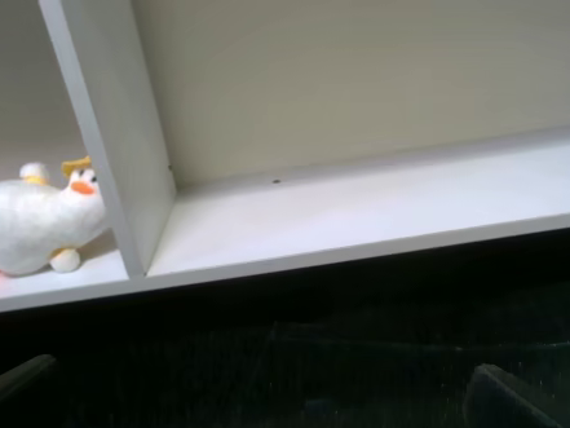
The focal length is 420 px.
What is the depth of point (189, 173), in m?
0.480
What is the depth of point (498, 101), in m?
0.469
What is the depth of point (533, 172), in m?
0.386
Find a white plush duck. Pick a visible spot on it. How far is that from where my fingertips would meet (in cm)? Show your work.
Where the fingertips would meet: at (266, 367), depth ≈ 9.9 cm
White plush duck: at (32, 220), depth ≈ 33.4 cm
Forward = object depth − fingertip depth = 33.4 − 9.9 = 23.5 cm
Right of the fingertips ≈ -18.5 cm
Down from the fingertips ≈ -4.4 cm
Straight-line distance = √(forward² + right² + down²) = √(23.5² + (-18.5)² + (-4.4)²) = 30.2 cm
